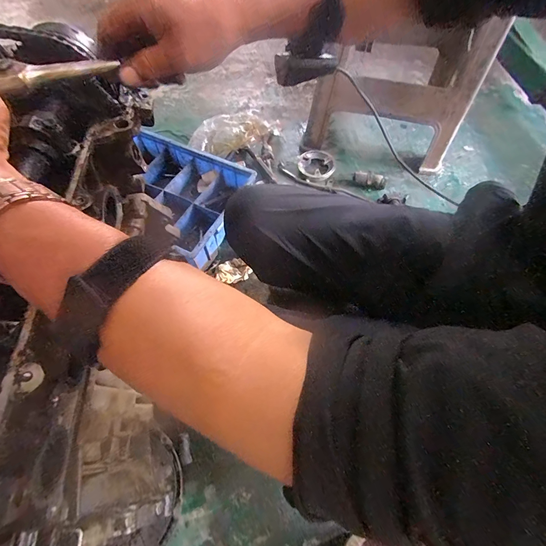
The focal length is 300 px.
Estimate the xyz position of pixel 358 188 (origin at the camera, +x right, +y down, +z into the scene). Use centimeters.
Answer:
(25.7, -25.6, 91.2)

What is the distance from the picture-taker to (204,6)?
0.253 meters

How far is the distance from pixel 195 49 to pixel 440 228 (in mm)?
350

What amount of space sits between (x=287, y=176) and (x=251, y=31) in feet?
2.290

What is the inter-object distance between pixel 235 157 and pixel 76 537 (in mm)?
931

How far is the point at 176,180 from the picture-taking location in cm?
84.2

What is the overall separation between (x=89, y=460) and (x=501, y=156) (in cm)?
123.1

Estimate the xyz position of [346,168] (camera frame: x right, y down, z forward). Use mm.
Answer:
(231, -328, 948)

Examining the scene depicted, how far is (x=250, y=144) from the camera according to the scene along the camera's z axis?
3.194 feet

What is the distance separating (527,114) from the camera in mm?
1004

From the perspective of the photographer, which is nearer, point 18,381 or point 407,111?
point 18,381

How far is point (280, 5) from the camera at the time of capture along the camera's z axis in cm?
27.5

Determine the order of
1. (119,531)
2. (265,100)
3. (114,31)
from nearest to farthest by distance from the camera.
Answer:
(114,31), (119,531), (265,100)

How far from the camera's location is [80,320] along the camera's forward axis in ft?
0.805

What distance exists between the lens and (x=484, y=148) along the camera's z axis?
923 mm

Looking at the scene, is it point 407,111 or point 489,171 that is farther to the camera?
point 489,171

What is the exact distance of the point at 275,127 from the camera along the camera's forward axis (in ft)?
3.390

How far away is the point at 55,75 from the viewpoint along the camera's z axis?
24.3 cm

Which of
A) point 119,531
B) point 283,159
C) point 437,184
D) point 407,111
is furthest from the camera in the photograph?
point 283,159

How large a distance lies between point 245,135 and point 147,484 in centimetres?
91.9

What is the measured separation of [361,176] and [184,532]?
0.942m

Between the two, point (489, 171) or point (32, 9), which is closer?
point (489, 171)

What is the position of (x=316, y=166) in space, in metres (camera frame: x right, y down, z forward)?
(0.137, -0.336, 0.957)
